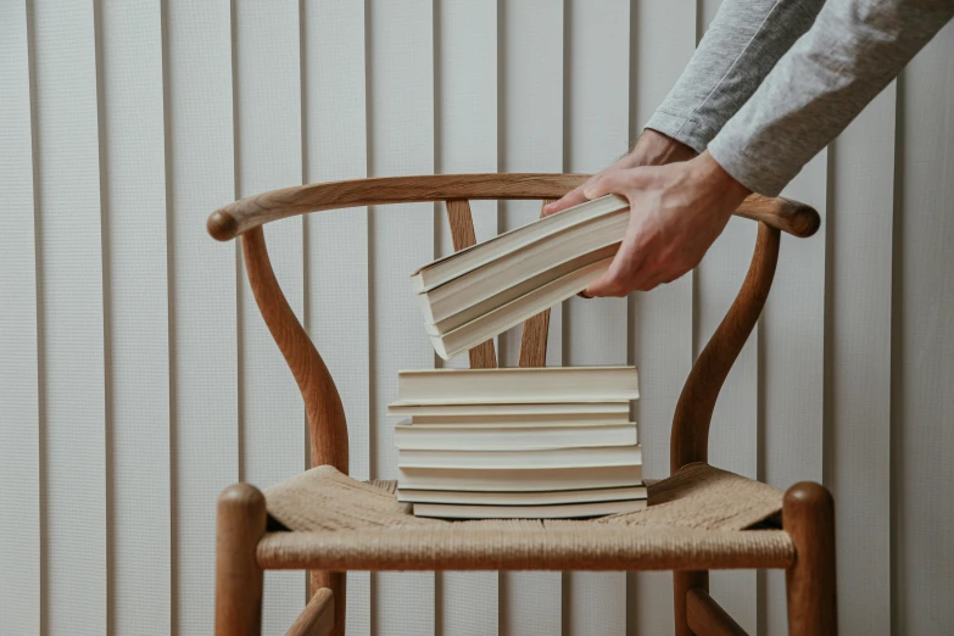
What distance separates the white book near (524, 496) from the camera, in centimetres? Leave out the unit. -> 80.7
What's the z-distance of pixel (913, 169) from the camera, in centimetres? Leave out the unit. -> 119.8
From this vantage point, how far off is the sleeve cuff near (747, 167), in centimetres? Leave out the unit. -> 77.6
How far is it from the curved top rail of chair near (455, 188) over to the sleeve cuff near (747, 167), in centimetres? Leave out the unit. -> 38.7
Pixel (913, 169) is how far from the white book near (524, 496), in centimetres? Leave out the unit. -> 72.5
